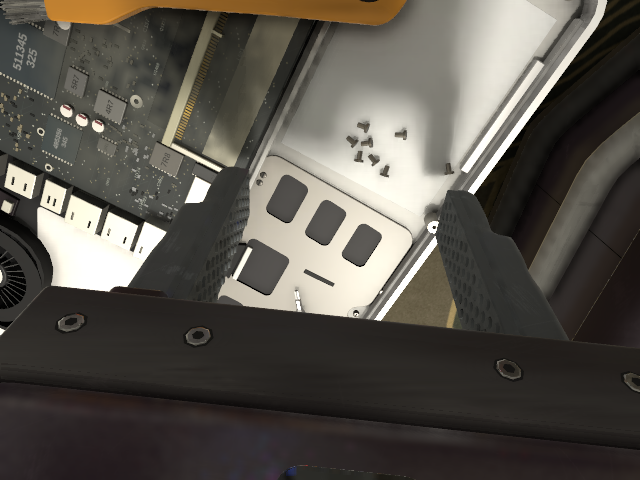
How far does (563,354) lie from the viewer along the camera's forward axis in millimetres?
75

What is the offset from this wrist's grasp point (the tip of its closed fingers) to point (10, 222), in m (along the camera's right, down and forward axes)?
(-0.155, 0.006, 0.044)

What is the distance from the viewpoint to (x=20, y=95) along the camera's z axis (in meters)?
0.181

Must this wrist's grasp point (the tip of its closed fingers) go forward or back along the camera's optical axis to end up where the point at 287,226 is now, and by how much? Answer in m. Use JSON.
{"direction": "forward", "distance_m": 0.036}

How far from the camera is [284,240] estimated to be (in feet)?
0.664

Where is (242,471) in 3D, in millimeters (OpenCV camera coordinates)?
(-9, 28, 53)

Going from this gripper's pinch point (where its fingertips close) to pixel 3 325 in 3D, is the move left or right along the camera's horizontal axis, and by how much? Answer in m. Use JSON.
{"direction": "left", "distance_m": 0.174}

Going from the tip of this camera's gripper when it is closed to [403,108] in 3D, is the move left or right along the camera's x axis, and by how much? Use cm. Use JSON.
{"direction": "right", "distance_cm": 2.4}

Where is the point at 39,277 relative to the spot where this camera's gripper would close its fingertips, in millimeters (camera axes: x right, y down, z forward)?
(-145, 32, 50)

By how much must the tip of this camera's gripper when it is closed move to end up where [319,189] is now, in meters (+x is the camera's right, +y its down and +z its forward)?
(-0.010, -0.008, 0.027)

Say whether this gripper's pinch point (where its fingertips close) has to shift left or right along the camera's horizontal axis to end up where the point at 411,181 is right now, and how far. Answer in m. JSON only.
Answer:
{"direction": "right", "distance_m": 0.030}

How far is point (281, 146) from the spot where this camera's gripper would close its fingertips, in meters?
0.042

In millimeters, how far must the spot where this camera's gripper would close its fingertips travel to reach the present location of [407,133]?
42

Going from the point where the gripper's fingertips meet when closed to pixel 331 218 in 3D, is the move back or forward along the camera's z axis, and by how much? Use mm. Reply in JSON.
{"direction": "forward", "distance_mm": 34}

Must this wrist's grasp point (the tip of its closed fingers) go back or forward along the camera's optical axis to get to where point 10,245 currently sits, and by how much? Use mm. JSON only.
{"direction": "forward", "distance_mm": 44}

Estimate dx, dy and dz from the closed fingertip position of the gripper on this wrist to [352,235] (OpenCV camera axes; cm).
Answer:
(0.5, 1.2, 3.7)

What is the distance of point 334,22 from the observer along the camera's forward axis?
16.3 cm

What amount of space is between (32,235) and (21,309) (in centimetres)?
4.1
